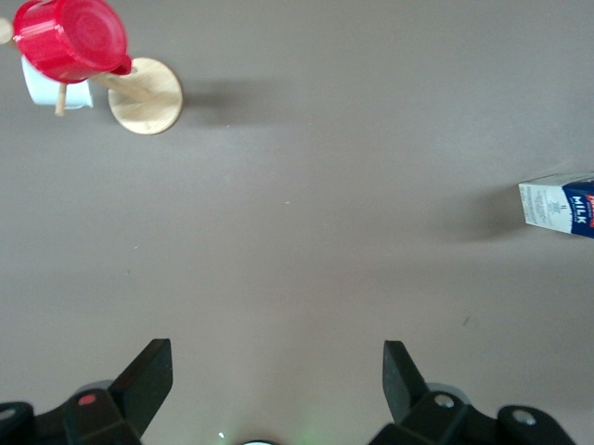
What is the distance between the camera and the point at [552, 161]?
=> 23.3 inches
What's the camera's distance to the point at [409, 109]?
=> 23.2 inches
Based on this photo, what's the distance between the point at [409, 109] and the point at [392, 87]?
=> 1.8 inches
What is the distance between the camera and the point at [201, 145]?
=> 24.0 inches
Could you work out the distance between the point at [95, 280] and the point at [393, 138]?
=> 23.1 inches
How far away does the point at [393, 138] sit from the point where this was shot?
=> 23.5 inches
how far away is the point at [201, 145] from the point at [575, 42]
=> 24.5 inches
